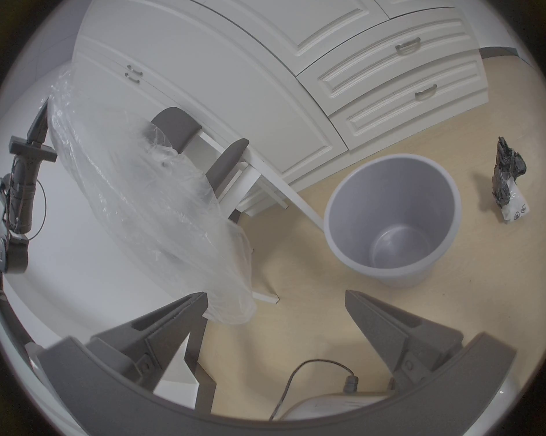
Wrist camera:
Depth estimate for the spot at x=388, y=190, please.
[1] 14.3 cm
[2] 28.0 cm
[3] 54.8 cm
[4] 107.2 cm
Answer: [2]
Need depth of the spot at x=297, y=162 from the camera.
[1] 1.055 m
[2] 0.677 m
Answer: [2]
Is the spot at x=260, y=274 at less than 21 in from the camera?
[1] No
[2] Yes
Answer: [1]
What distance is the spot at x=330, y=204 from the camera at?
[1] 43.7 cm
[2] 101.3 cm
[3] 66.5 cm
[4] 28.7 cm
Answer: [4]
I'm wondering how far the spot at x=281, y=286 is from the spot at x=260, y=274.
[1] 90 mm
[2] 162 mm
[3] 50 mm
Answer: [2]
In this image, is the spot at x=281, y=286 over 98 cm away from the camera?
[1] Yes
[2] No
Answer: [2]
